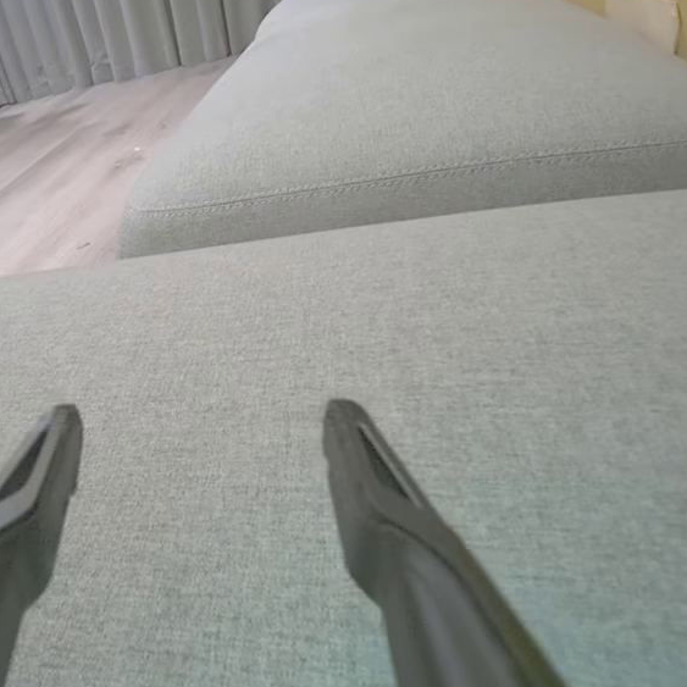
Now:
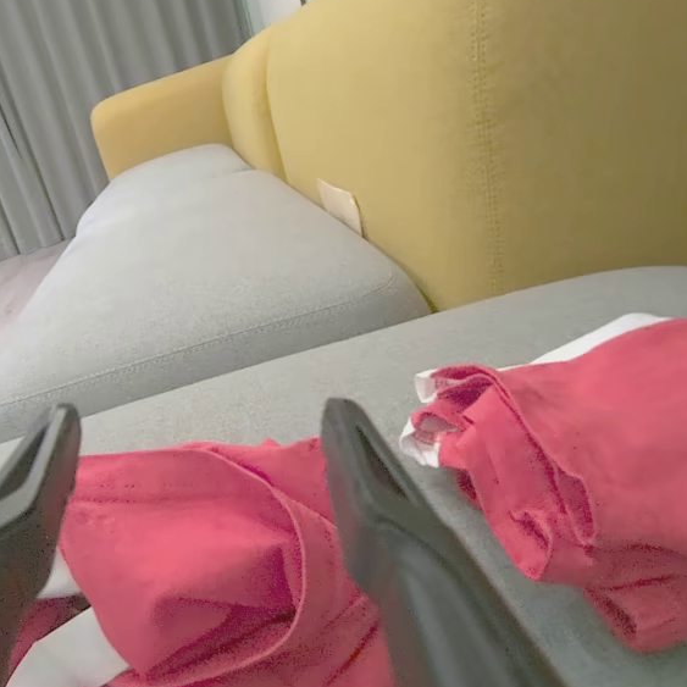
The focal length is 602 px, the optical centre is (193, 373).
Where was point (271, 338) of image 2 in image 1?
[549, 176]
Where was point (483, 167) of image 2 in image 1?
out of view
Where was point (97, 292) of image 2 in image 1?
[297, 88]
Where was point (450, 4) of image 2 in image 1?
out of view
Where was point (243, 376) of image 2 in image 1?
[561, 209]
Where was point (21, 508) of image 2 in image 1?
on the gripper
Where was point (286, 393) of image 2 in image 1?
[660, 244]
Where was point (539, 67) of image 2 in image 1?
out of view
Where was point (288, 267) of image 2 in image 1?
[585, 81]
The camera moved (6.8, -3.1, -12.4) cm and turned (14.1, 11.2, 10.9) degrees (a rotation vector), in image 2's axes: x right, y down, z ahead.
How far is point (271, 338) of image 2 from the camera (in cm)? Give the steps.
In image 1: (549, 176)
Lens distortion: small
Corrected for the turn = (549, 176) rotated by (-14.1, -11.2, -10.9) degrees = (367, 295)
Parallax in x = 367 − 271 = 96 px
Pixels from centre = 367 − 193 = 174 px
Depth = (focal length × move right − pixels from centre × move ahead) / parallax = (602 × 6.8 − 174 × (-12.4)) / 96 = (4093.6 − (-2157.6)) / 96 = 6251.2 / 96 = 65.1 cm
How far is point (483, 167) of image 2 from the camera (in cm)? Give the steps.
In image 1: out of view, so can't triangulate
Depth ≈ 53.5 cm
